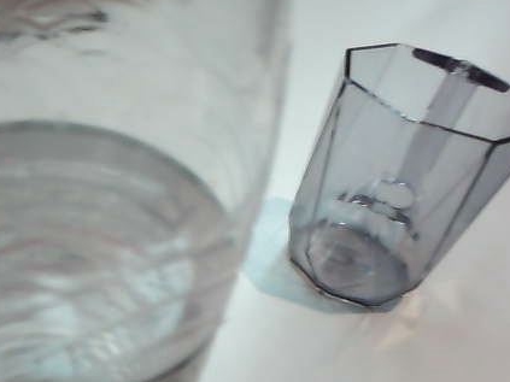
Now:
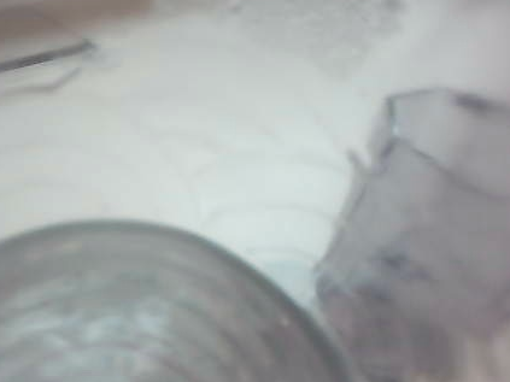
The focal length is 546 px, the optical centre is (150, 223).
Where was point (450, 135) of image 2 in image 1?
[409, 85]
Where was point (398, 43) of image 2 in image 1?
[403, 17]
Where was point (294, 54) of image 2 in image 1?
[300, 26]
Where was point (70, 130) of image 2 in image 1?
[87, 89]
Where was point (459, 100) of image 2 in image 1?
[417, 54]
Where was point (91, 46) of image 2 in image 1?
[108, 15]
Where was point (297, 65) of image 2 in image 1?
[301, 36]
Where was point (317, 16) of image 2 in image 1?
out of view
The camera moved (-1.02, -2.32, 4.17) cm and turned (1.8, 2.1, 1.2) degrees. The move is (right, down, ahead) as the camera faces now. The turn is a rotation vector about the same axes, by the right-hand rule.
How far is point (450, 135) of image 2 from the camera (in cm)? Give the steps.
In image 1: (409, 85)
Lens distortion: small
Without the rotation = (409, 85) rotated by (-1.8, -2.1, -1.2) degrees = (380, 100)
Parallax in x = 380 − 450 = -70 px
Pixels from centre = 380 − 150 = 230 px
Depth = (focal length × move right − pixels from centre × move ahead) / parallax = (546 × (-1.02) − 230 × 4.17) / (-70) = (-556.92 − 959.1) / (-70) = -1516.02 / (-70) = 21.7 cm
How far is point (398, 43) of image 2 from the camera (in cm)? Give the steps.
In image 1: (403, 17)
Lens distortion: small
Without the rotation = (403, 17) rotated by (-1.8, -2.1, -1.2) degrees = (372, 35)
Parallax in x = 372 − 398 = -26 px
Pixels from centre = 372 − 150 = 222 px
Depth = (focal length × move right − pixels from centre × move ahead) / parallax = (546 × (-1.02) − 222 × 4.17) / (-26) = (-556.92 − 925.74) / (-26) = -1482.66 / (-26) = 57.0 cm
